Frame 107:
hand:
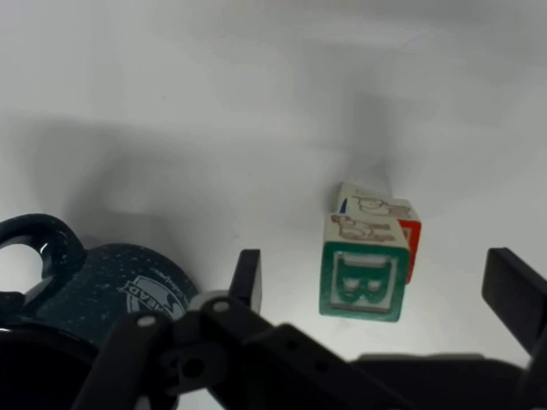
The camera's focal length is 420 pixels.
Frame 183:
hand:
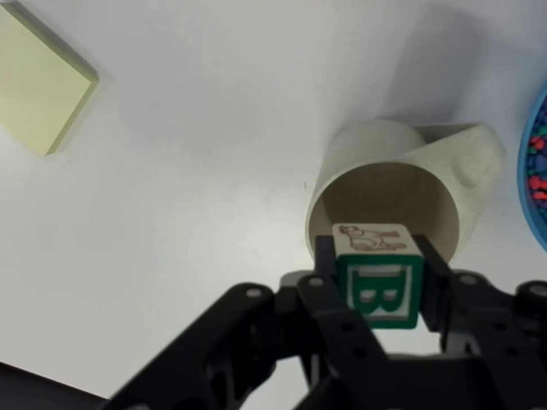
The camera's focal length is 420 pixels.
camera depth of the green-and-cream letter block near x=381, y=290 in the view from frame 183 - 0.15 meters
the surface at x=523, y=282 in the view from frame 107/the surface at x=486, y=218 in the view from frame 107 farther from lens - the surface at x=486, y=218 in the view from frame 107
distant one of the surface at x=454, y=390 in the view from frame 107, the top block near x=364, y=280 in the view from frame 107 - the top block near x=364, y=280 in the view from frame 107
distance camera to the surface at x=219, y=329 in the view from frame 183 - 0.10 meters
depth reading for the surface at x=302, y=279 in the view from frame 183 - 0.13 meters
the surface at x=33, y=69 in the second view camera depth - 0.30 meters
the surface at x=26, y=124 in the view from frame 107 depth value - 0.24 meters
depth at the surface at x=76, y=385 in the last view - 0.45 meters
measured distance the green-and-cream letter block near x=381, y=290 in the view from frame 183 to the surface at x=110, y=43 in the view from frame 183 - 0.26 meters
